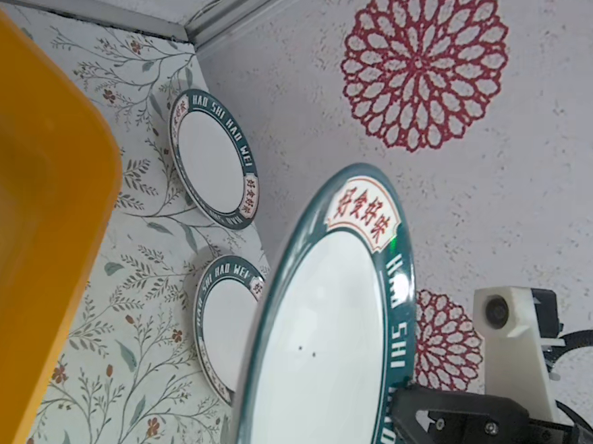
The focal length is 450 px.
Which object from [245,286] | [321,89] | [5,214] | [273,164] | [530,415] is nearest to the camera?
[530,415]

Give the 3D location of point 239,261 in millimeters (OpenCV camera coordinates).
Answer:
(-77, 49, 581)

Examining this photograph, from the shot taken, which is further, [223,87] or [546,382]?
[223,87]

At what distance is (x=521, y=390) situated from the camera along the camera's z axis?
0.28 m

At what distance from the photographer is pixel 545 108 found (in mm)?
570

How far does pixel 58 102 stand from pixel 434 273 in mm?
515

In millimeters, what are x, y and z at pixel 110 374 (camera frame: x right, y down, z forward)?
(-166, 128, 388)

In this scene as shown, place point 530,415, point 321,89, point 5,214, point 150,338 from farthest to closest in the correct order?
point 321,89, point 150,338, point 5,214, point 530,415

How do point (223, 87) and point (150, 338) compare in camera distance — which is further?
point (223, 87)

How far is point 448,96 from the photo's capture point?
24.06 inches

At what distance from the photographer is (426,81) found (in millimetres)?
619

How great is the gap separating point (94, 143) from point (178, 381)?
0.23 meters

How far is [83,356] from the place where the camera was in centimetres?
36.9

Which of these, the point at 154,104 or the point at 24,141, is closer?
the point at 24,141

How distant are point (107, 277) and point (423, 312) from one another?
454 millimetres

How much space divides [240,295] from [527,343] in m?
0.36

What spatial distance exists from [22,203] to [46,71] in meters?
0.10

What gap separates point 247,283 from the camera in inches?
23.45

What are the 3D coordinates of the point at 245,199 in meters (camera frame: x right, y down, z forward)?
(-0.077, -0.028, 0.646)

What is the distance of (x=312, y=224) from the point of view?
156mm

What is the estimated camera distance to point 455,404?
0.859 feet

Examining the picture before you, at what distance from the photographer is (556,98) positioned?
563mm

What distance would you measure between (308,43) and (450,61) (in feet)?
0.65
